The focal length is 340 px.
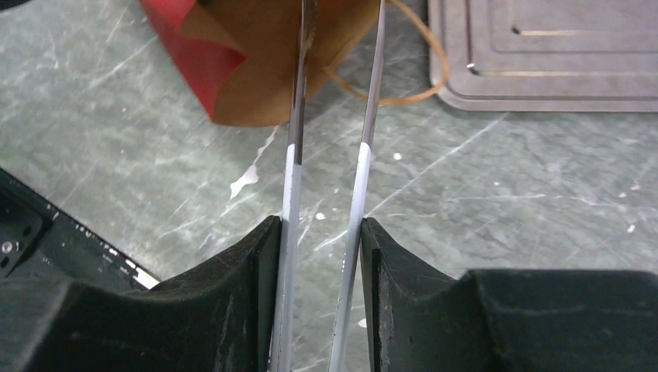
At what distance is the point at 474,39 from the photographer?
341mm

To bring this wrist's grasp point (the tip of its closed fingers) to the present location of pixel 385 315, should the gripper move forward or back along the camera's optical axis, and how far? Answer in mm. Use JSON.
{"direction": "back", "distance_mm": 75}

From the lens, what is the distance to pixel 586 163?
1.051 feet

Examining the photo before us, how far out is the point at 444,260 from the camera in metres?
0.313

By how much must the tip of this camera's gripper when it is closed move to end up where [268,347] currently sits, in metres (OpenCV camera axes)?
(-0.017, 0.036, -0.037)

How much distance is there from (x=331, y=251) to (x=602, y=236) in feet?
0.831

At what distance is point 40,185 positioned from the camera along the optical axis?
34.0cm

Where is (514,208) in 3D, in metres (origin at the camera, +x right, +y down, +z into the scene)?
(0.170, 0.022, 0.317)

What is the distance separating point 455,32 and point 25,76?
45.7 cm

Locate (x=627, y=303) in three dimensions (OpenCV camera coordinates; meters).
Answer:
(0.029, 0.012, 0.033)

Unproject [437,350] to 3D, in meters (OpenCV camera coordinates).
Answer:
(0.015, 0.024, 0.049)

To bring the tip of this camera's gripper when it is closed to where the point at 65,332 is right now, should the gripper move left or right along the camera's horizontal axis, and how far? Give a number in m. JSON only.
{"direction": "left", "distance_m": 0.021}

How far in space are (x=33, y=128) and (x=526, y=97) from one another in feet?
1.662

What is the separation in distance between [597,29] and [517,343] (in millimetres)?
431

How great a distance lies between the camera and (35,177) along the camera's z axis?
0.341 m

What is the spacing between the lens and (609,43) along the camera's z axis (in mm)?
335

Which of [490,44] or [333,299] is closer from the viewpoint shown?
[333,299]

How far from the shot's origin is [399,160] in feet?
1.077

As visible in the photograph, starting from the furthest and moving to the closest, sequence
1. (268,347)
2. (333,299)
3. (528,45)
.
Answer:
(528,45) → (333,299) → (268,347)

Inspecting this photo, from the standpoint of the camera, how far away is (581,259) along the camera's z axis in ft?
1.012

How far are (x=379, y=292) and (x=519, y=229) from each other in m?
0.285

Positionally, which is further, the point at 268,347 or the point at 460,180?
the point at 460,180

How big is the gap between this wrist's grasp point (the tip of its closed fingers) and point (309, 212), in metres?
0.177

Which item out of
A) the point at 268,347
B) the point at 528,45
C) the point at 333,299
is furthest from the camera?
the point at 528,45

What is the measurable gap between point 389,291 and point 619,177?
0.362 m

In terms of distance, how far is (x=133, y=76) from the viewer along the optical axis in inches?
13.86

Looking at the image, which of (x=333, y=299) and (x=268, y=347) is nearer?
(x=268, y=347)
